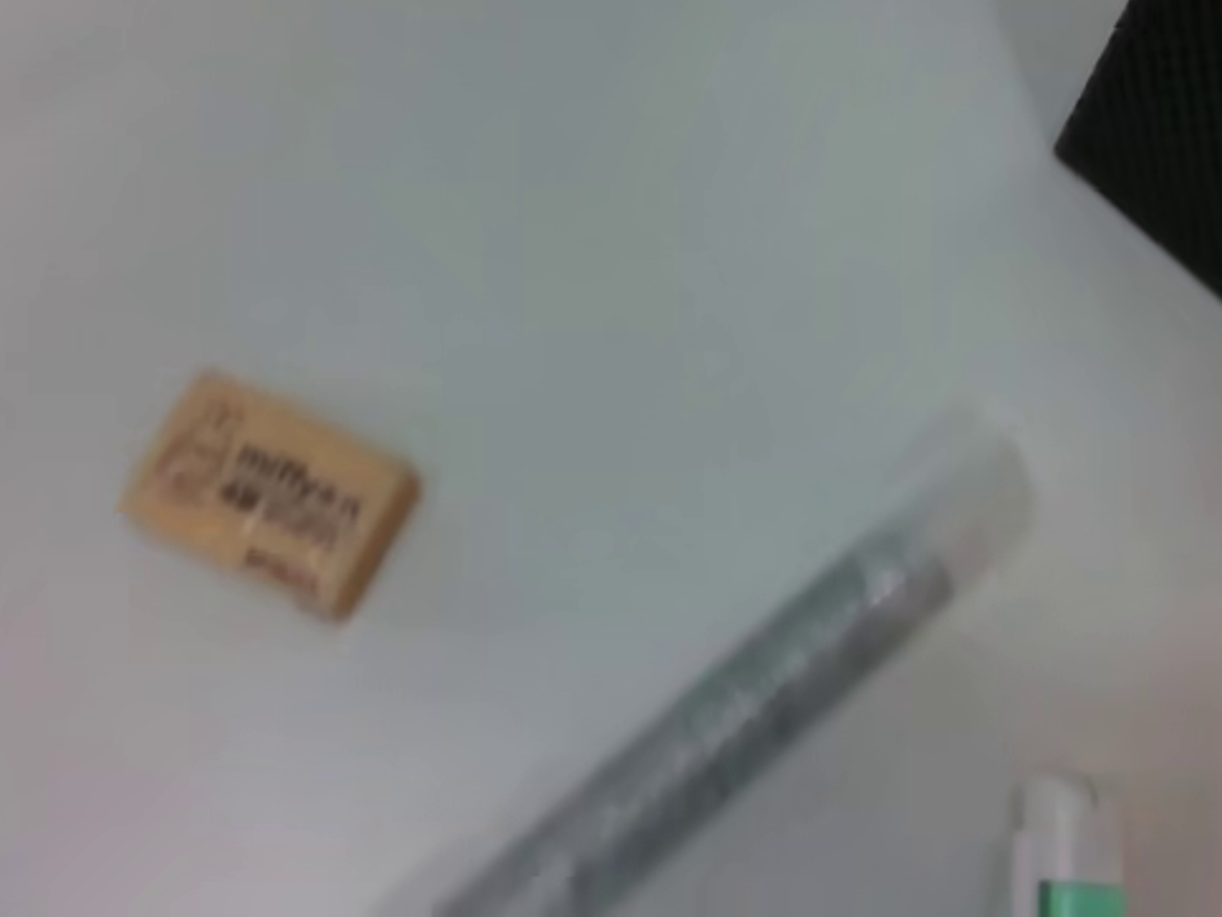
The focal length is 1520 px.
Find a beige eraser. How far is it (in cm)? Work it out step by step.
Pixel: (246, 481)
Edge pixels: (158, 437), (384, 550)
Size in pixels = √((384 - 158)² + (550 - 437)²) = 253 px
Real size ≈ 3.3 cm
Distance = focal length · real size / size in pixels = 1520 · 3.3 / 253 = 19.8 cm
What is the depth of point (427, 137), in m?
0.23
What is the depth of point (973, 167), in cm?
22.6
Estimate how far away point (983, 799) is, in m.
0.20
